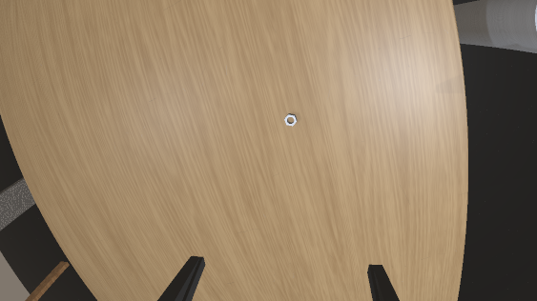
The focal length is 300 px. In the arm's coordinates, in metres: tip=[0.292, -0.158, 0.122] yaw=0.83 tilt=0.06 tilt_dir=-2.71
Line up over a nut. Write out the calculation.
Nut: at (290, 123)
Spot straight below the gripper: (310, 135)
Offset right in the picture ≈ -0.023 m
Offset up in the picture ≈ 0.015 m
Picture right, in the arm's axes = (cos(yaw), sin(yaw)) = (cos(0.83), sin(0.83)) = (0.675, 0.738)
Picture up, in the arm's axes = (-sin(yaw), cos(yaw)) = (-0.738, 0.675)
Move = offset right × picture right + offset up × picture up = -0.023 × (0.675, 0.738) + 0.015 × (-0.738, 0.675) = (-0.027, -0.007) m
Goal = tip + move = (0.292, -0.158) + (-0.027, -0.007) = (0.265, -0.165) m
Length of the move = √((-0.027)² + (-0.007)²) = 0.028 m
Lined up already (within 0.02 m)? 0.028 ≥ 0.02, so no
